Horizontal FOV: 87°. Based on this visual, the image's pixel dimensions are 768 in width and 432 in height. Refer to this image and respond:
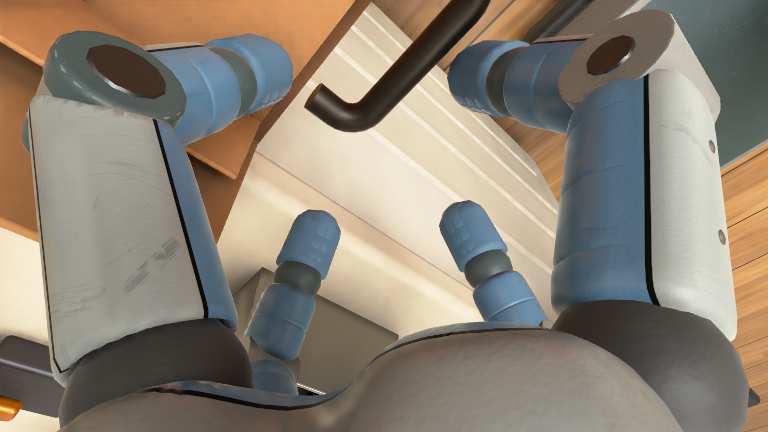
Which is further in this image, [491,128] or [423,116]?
[491,128]

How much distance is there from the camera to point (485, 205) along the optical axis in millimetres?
492

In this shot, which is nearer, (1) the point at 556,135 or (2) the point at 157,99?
(2) the point at 157,99

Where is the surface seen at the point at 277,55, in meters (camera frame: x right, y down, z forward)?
(-0.032, -0.048, 0.120)

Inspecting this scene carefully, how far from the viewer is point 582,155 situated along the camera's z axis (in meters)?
0.066

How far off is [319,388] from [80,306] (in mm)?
183

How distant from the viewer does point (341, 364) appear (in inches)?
9.20

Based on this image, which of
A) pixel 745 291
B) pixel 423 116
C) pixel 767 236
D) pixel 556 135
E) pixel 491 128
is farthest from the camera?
pixel 745 291

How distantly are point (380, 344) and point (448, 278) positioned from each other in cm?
6.4

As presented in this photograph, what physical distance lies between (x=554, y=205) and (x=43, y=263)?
35.26 inches

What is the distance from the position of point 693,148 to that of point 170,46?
0.100 meters

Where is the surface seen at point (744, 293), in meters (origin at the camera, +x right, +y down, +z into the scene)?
(1.382, 0.297, 1.544)

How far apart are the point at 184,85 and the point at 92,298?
4.9cm

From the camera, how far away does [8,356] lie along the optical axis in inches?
10.36

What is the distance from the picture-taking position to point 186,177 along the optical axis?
67 mm

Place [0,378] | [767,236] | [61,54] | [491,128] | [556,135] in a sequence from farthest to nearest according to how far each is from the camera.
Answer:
[767,236] → [556,135] → [491,128] → [0,378] → [61,54]

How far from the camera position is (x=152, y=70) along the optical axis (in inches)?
2.98

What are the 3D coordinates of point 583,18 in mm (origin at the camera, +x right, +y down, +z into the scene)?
(358, -354, 722)

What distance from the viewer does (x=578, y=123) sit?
0.240ft

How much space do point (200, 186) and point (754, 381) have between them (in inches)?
110.66

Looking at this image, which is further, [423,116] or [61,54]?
[423,116]

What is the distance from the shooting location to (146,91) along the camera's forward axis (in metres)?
0.071

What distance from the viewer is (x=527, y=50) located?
9.9cm
